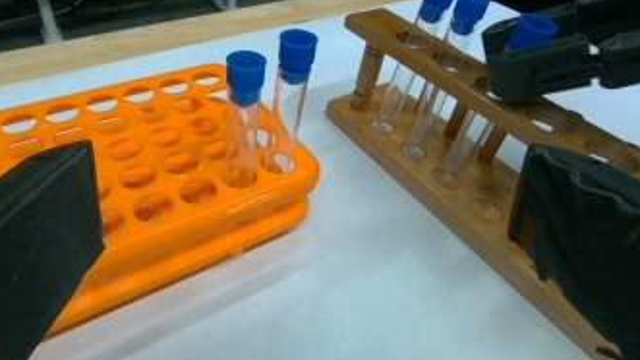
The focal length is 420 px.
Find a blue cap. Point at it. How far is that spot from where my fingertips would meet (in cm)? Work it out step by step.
Where the fingertips would meet: pixel (300, 170), depth ≈ 11.4 cm
Blue cap: pixel (246, 60), depth ≈ 17.3 cm
Forward = object depth - fingertip depth = 17.3 - 11.4 = 5.9 cm
Right of the fingertips ≈ -1.7 cm
Down from the fingertips ≈ -4.1 cm
Straight-line distance = √(forward² + right² + down²) = √(5.9² + (-1.7)² + (-4.1)²) = 7.4 cm
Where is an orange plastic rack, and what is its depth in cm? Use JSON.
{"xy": [184, 221], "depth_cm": 18.8}
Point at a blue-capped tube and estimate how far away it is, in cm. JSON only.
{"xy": [296, 39], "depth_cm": 18.0}
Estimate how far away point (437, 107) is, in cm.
26.3
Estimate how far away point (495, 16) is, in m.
0.520
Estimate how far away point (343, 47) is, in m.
0.428
